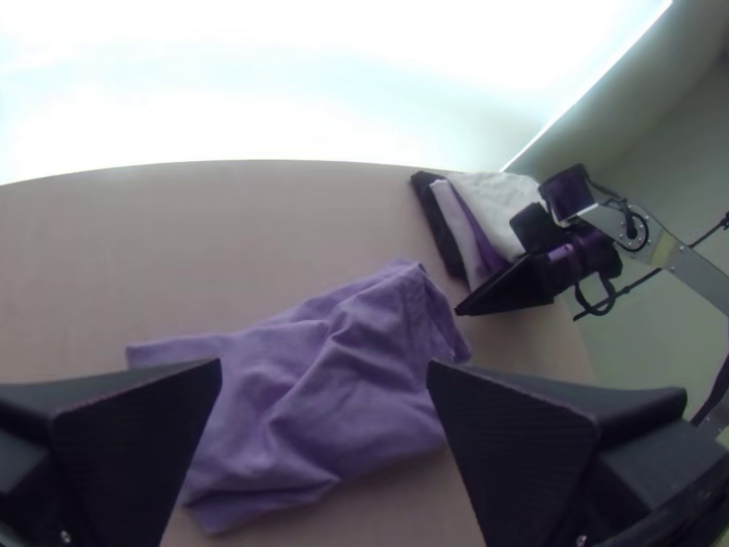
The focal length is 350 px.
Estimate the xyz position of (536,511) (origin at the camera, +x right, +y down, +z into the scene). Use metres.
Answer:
(0.037, 0.048, 0.053)

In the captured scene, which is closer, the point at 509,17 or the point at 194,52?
the point at 194,52

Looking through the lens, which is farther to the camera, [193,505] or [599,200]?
[599,200]

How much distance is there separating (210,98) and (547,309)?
667 millimetres

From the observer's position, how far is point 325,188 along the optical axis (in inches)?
17.21

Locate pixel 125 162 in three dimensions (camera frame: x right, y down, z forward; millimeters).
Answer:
(-351, -170, 412)

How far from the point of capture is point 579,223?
1.146ft

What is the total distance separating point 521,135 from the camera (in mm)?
890

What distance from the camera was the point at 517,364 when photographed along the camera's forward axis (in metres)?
0.475

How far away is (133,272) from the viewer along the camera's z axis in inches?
10.29

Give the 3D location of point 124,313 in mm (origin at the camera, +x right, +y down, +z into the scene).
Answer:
(-200, 33, 241)

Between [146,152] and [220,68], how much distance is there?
0.171 meters

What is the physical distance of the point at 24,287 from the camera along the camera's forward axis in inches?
7.64

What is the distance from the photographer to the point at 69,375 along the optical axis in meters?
0.192

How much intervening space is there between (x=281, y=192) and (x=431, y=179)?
24.8 centimetres

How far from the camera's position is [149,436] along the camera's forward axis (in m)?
0.059

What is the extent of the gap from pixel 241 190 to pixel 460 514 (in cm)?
43.9

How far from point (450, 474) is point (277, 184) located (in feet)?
1.270

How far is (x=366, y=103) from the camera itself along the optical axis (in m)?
0.559

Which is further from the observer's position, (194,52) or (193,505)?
(194,52)

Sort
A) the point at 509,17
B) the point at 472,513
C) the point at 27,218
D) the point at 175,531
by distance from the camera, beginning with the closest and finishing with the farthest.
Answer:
the point at 175,531
the point at 27,218
the point at 472,513
the point at 509,17

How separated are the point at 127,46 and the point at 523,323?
0.686 m

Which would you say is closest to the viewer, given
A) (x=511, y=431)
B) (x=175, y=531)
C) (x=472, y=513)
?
(x=511, y=431)
